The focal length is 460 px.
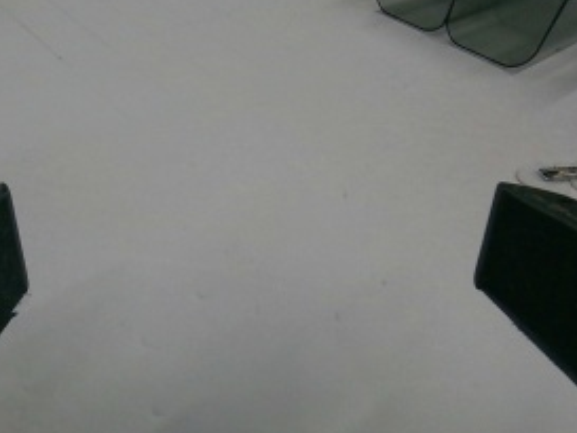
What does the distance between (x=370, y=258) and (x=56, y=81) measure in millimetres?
187

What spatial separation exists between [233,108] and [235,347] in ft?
0.441

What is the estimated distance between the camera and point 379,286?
0.168 m

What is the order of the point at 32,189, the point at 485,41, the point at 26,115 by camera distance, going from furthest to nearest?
1. the point at 485,41
2. the point at 26,115
3. the point at 32,189

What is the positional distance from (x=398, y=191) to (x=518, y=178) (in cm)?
6.1

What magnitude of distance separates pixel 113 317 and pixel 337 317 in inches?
2.90

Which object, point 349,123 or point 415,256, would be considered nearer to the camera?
point 415,256

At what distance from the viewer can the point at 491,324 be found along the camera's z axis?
0.164 meters

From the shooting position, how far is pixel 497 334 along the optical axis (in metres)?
0.161

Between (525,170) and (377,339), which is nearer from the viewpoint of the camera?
(377,339)

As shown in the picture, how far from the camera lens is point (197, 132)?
0.218 meters

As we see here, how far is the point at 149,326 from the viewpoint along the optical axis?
14.2cm

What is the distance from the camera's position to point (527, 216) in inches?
2.99

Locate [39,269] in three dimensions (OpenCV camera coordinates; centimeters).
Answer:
(-8.7, 1.8, 14.9)

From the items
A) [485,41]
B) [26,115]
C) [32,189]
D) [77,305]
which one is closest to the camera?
[77,305]

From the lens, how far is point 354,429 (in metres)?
0.130

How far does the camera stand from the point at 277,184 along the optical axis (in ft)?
0.651

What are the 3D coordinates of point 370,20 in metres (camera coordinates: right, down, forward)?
(0.056, -0.138, 0.334)

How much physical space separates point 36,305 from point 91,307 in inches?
0.71

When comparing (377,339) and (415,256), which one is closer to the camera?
(377,339)

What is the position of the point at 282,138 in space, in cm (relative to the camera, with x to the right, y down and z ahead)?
(-0.4, -3.7, 22.3)

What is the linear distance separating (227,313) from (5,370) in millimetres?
69

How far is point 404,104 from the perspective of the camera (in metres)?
0.258
